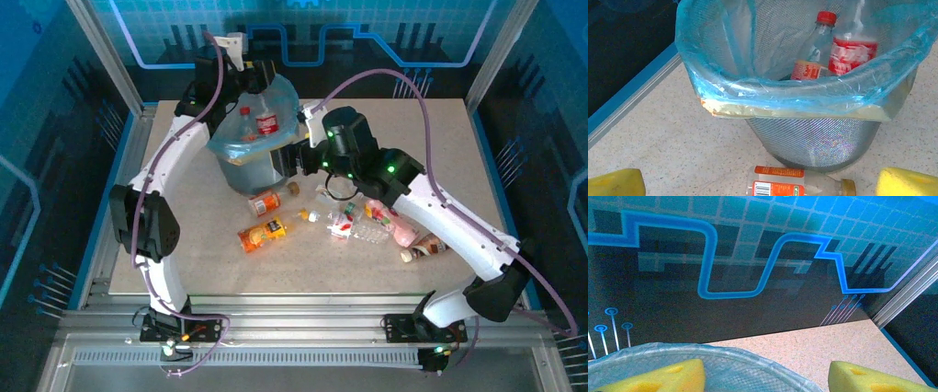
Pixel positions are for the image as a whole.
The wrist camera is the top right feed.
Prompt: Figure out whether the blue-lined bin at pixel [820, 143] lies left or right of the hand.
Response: right

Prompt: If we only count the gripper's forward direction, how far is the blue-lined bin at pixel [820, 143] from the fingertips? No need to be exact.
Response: 17 centimeters

